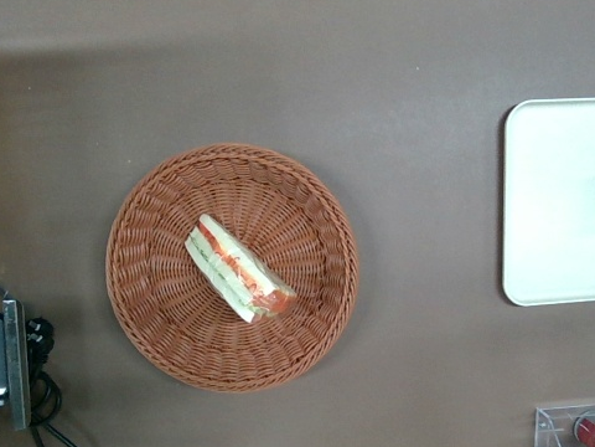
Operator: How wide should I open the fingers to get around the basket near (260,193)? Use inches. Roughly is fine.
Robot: Around 11 inches, I'd say.
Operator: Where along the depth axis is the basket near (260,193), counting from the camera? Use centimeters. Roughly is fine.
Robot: Approximately 59 centimeters.
